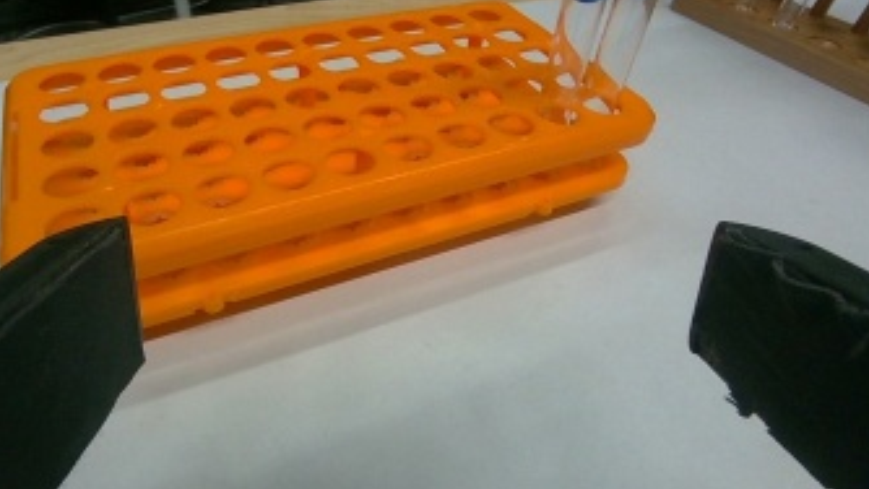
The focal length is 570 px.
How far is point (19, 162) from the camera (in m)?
0.192
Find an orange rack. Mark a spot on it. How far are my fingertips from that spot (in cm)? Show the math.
Where the fingertips would meet: pixel (409, 257), depth ≈ 11.4 cm
Orange rack: pixel (297, 152), depth ≈ 20.2 cm
Forward = object depth − fingertip depth = 20.2 − 11.4 = 8.8 cm
Right of the fingertips ≈ -3.2 cm
Down from the fingertips ≈ -3.2 cm
Straight-line distance = √(forward² + right² + down²) = √(8.8² + (-3.2)² + (-3.2)²) = 9.9 cm
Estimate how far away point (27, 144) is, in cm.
19.9
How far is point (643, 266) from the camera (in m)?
0.233
